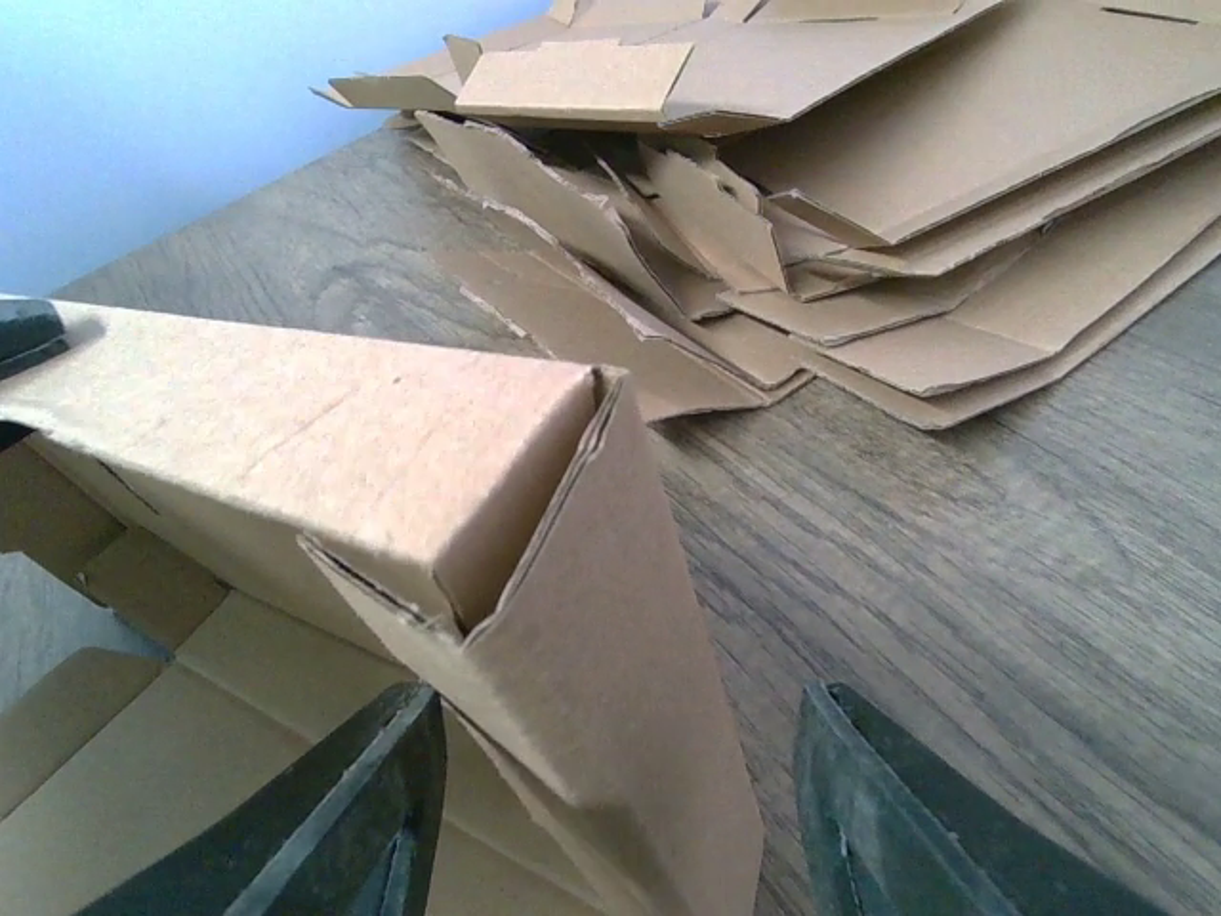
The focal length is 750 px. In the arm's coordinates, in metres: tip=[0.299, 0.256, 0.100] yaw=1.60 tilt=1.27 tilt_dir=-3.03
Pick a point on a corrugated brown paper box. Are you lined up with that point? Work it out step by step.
Corrugated brown paper box: pixel (319, 514)
Where the gripper would land if lowered vertically: (619, 726)
Gap right in the picture ≈ -0.017 m
Gap up in the picture ≈ -0.001 m
Picture right, in the arm's axes = (cos(yaw), sin(yaw)) = (cos(1.60), sin(1.60)) = (-0.029, 1.000)
Picture up, in the arm's axes = (-sin(yaw), cos(yaw)) = (-1.000, -0.029)
Move = gap right × picture right + gap up × picture up = -0.017 × (-0.029, 1.000) + (-0.001) × (-1.000, -0.029) = (0.001, -0.017) m
Target = tip + move = (0.299, 0.256) + (0.001, -0.017) = (0.300, 0.239) m
Length of the move = √(0.001² + (-0.017)²) = 0.017 m
Lined up (within 0.02 m)? 0.017 < 0.02, so yes
